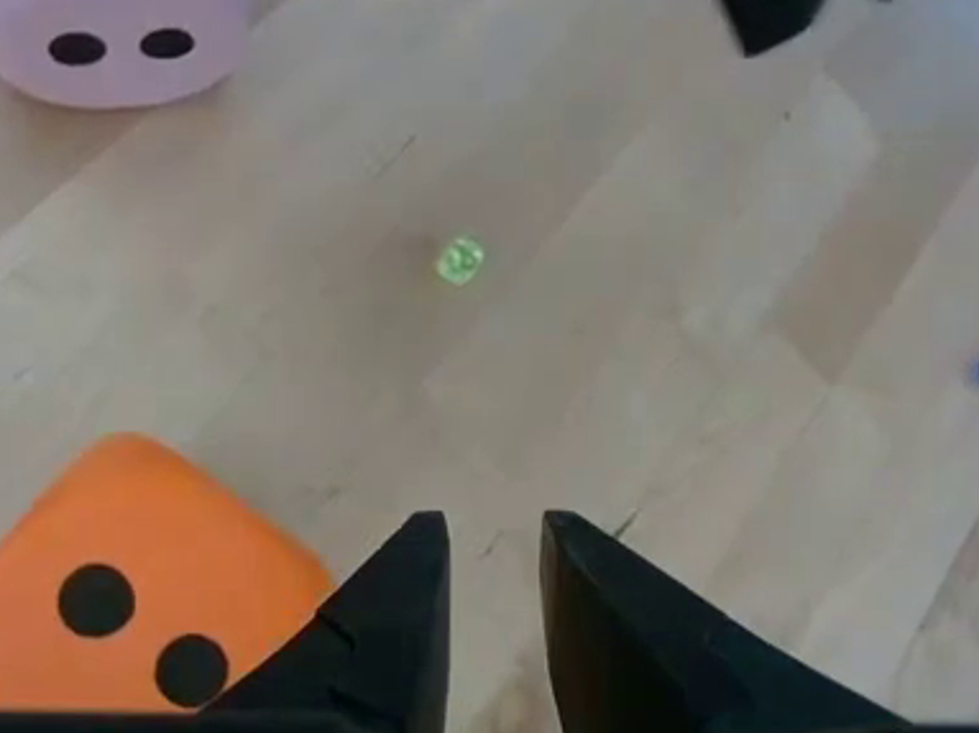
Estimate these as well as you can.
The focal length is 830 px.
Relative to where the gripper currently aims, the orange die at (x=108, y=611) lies 8.1 cm to the left and 5.7 cm down.
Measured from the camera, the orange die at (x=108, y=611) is 19.5 cm away.
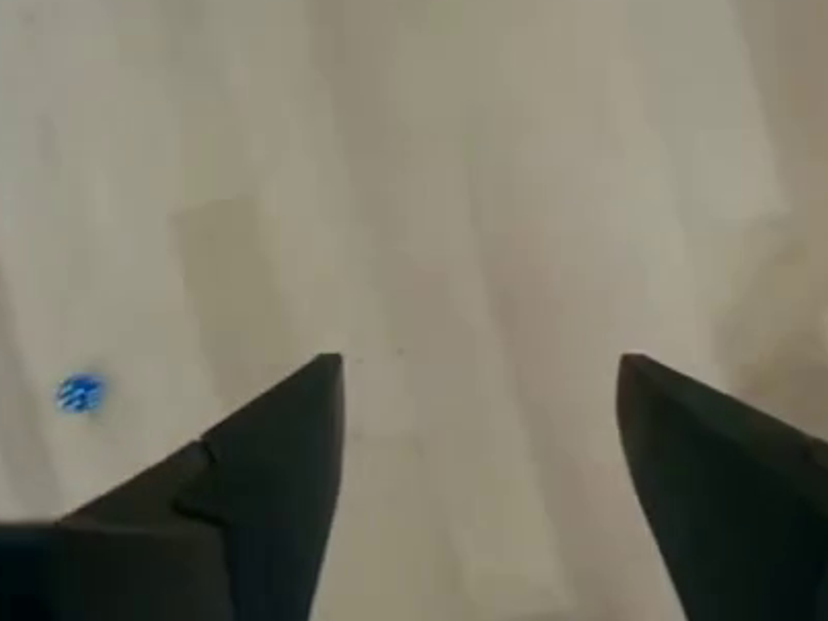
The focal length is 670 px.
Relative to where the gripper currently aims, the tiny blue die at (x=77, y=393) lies 18.8 cm to the left and 11.9 cm down.
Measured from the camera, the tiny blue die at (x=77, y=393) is 33.6 cm away.
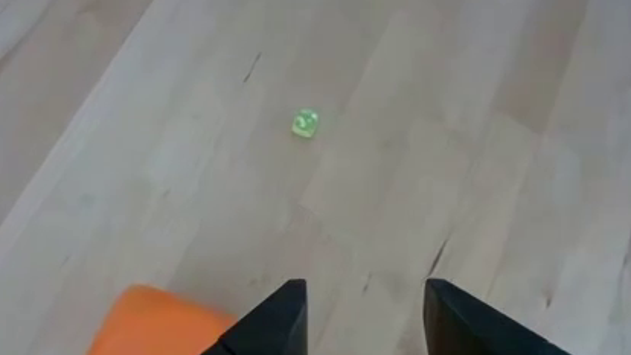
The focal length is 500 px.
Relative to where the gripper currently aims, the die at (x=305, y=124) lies 1.7 cm to the left and 0.3 cm up.
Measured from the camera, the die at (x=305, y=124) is 31.4 cm away.
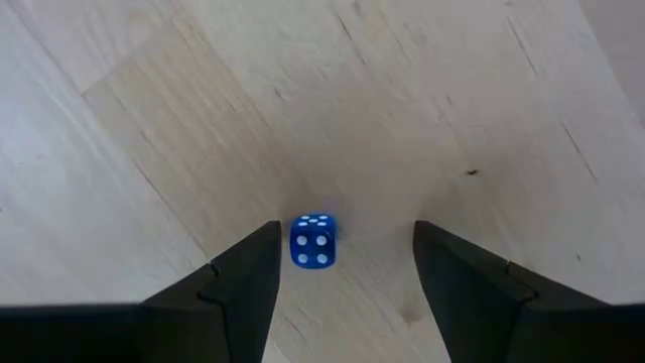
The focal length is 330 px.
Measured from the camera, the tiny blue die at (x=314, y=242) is 10.0 cm away.
